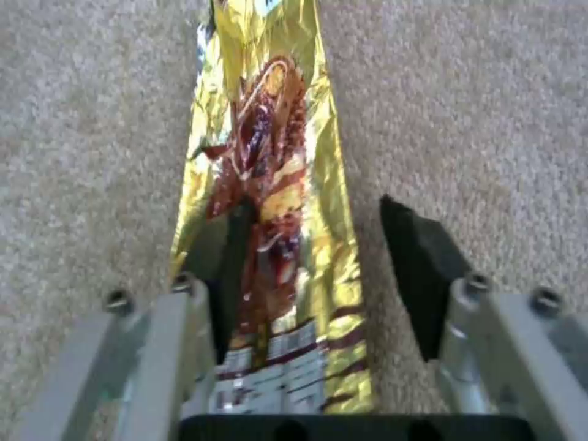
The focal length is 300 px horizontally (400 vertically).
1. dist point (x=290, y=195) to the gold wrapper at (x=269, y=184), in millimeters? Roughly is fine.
The estimated distance from the gold wrapper at (x=269, y=184) to point (x=290, y=195) is 9 mm.
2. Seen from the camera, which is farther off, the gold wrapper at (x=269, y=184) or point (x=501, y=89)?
Between the gold wrapper at (x=269, y=184) and point (x=501, y=89), the more distant from the lens is point (x=501, y=89).
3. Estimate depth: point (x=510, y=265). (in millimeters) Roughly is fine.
The camera's distance to point (x=510, y=265) comes out to 124 mm.
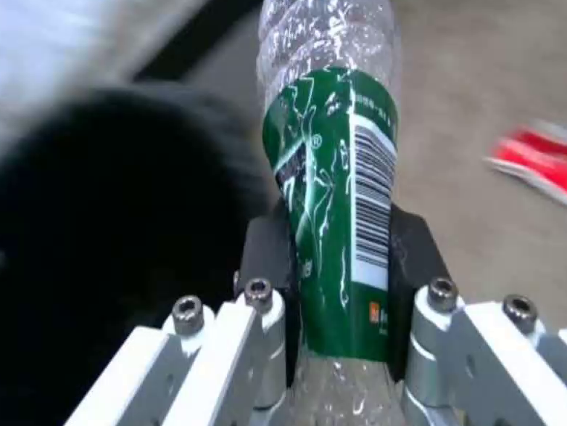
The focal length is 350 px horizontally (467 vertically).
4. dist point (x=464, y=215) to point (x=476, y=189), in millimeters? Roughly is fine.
The estimated distance from point (x=476, y=189) to point (x=464, y=215) is 54 mm.
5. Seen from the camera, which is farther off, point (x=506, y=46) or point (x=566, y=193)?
Between point (x=506, y=46) and point (x=566, y=193), the more distant from the lens is point (x=506, y=46).
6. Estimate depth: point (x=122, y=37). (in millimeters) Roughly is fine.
The camera's distance to point (x=122, y=37) comes out to 585 mm.
